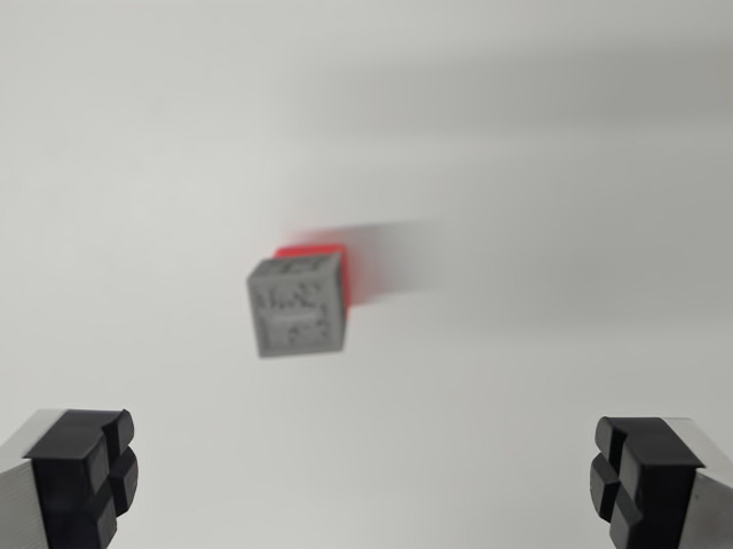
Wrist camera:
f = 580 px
Width across the grey cube, please. Tell me briefly.
Something like 57 millimetres.
Give me the range from the camera to the grey cube. Tell me briefly.
The depth is 359 millimetres.
